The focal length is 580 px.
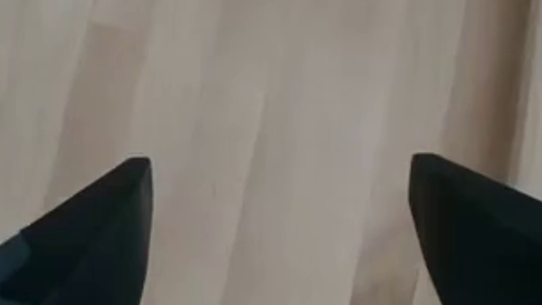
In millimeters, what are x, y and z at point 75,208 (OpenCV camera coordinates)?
(-28, 8, 80)

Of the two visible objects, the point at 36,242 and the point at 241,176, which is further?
the point at 241,176

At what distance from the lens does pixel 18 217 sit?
0.410 meters

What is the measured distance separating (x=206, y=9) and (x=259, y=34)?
0.148 ft

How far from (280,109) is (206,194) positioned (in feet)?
0.278

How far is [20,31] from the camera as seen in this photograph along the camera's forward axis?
16.07 inches

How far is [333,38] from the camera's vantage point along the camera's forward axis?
1.453 feet

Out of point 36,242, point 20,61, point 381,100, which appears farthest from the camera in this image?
point 381,100

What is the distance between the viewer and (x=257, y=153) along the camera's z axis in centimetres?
43.5

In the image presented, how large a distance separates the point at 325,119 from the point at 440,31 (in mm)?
117

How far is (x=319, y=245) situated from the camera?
1.451 feet

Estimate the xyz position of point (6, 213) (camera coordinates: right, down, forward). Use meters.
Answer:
(-0.192, 0.044, 0.409)

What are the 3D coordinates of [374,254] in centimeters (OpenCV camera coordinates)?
(7.6, 7.5, 44.8)

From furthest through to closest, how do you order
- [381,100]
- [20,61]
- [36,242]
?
[381,100], [20,61], [36,242]

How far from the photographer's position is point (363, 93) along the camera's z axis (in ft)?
1.465

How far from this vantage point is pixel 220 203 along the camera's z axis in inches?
16.98

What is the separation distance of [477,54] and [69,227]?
0.438 m

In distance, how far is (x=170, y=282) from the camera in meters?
0.427

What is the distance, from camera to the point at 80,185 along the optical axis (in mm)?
417

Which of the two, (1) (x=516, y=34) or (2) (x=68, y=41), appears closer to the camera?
(2) (x=68, y=41)

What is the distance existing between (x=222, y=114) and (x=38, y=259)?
14.46 inches

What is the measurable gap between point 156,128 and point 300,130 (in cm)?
10.8

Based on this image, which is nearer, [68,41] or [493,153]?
[68,41]
